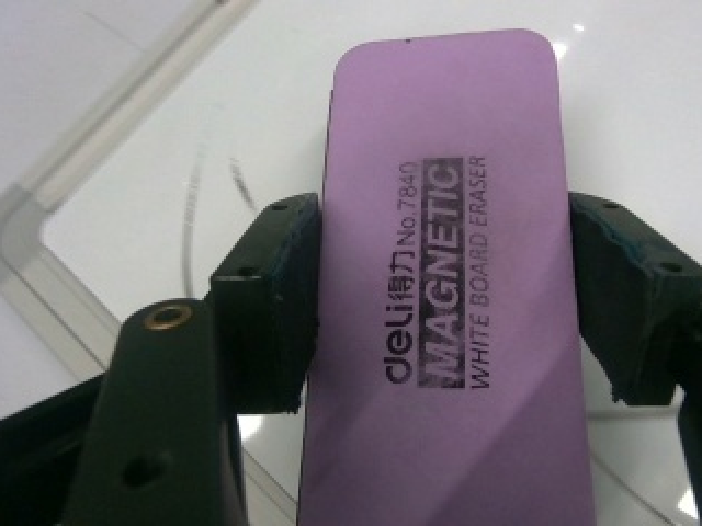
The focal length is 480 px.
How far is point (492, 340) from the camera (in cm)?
9.0
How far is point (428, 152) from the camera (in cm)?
10.3
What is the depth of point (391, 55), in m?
0.112
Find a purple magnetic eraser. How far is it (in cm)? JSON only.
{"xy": [446, 437], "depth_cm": 8.6}
